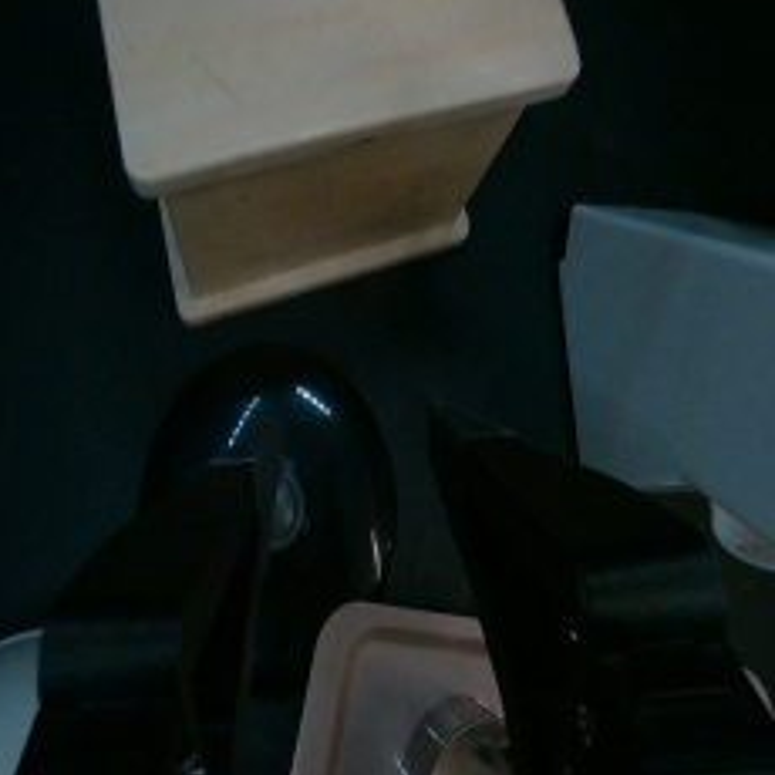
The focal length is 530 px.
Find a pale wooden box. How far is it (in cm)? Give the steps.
Position in the image: (335, 85)
Edges: (120, 123), (572, 50)
Size in pixels = √((572 − 120)² + (123 − 50)²) = 458 px
Physical size ≈ 14.4 cm
Distance = focal length × physical size ÷ size in pixels = 530 × 14.4 ÷ 458 = 16.7 cm
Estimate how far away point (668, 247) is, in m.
0.209
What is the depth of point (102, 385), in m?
0.242
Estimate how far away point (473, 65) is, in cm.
16.8
